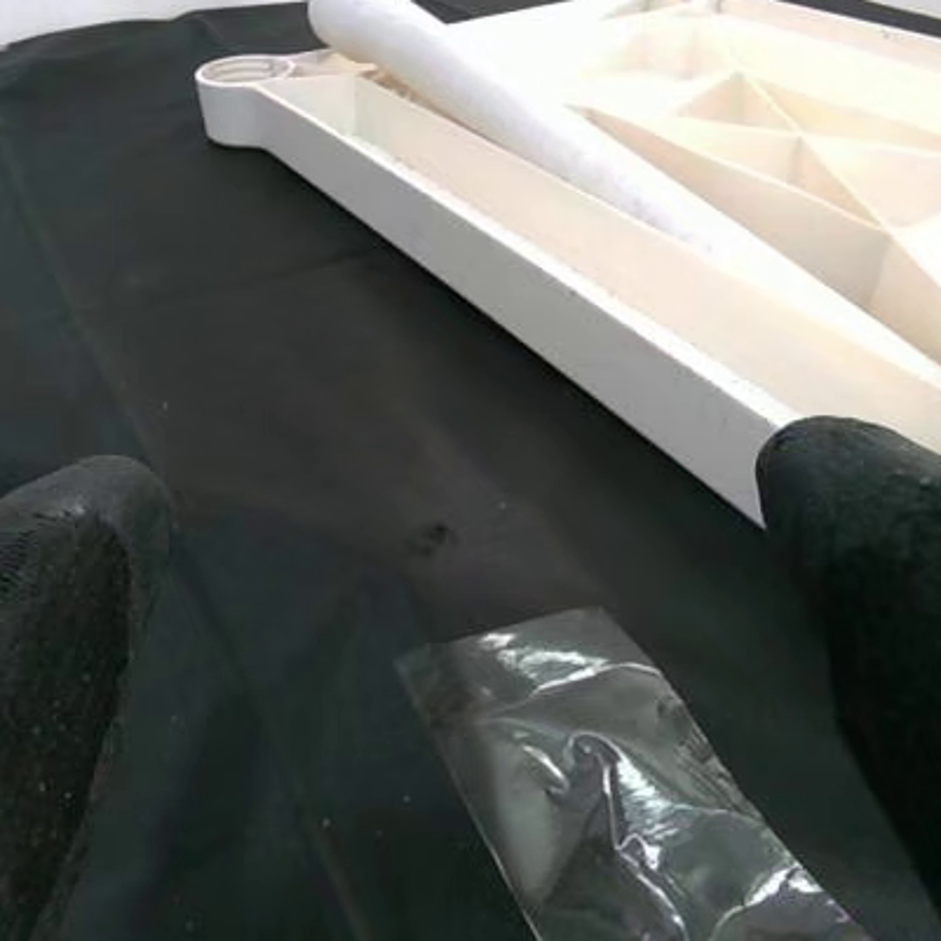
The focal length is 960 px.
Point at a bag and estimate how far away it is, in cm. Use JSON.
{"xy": [604, 799], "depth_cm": 20.0}
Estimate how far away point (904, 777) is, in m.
0.074
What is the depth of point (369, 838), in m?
0.199
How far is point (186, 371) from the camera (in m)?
0.333
